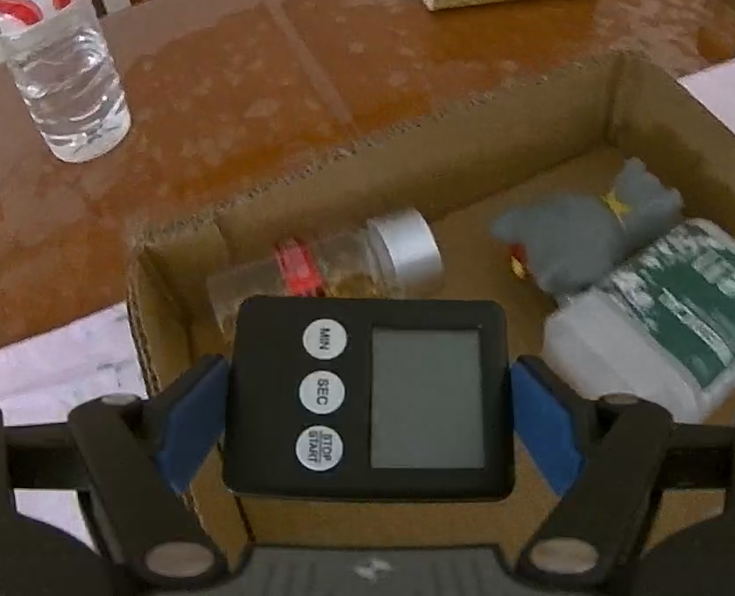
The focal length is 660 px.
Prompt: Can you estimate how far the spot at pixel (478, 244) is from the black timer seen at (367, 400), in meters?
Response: 0.168

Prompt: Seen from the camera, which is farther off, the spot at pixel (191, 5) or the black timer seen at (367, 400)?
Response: spot at pixel (191, 5)

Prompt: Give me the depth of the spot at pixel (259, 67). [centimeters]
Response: 41.2

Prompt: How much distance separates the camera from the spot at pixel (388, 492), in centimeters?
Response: 13.8

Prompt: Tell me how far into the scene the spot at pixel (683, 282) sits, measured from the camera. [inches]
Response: 8.6

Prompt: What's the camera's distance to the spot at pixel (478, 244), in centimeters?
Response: 30.0

